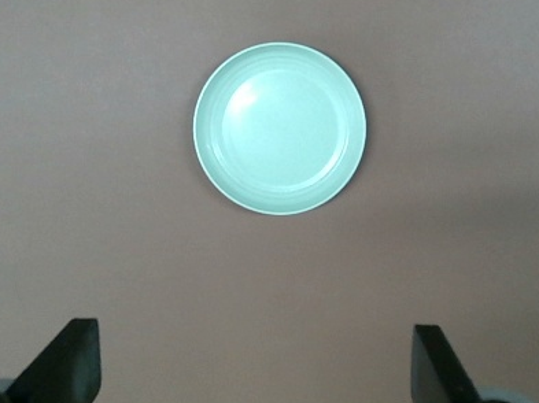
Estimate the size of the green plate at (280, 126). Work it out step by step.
True span ~ 20.0 cm
Edges: (279, 43), (279, 214)
Apparent span = 214 - 43 = 171 px
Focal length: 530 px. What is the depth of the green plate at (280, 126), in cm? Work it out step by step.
Depth = focal length * true span / apparent span = 530 * 20.0 / 171 = 62.0 cm
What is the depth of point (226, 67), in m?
0.614
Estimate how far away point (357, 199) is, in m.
0.650
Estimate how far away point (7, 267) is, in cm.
66.2
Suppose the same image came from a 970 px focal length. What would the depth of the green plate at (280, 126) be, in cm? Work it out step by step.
Depth = focal length * true span / apparent span = 970 * 20.0 / 171 = 113.5 cm
